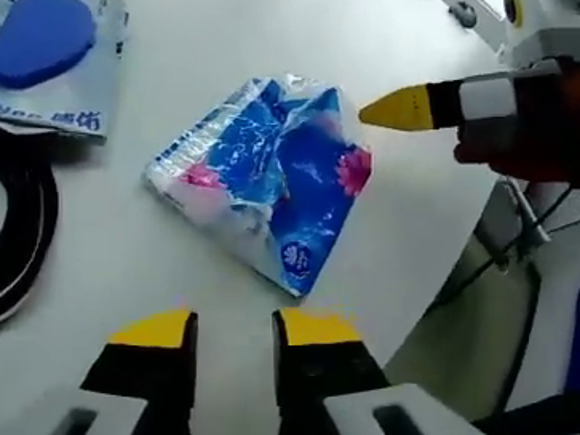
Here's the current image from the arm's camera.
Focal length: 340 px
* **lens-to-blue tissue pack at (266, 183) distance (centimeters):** 15.6
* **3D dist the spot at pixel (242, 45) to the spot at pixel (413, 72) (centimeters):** 28.2
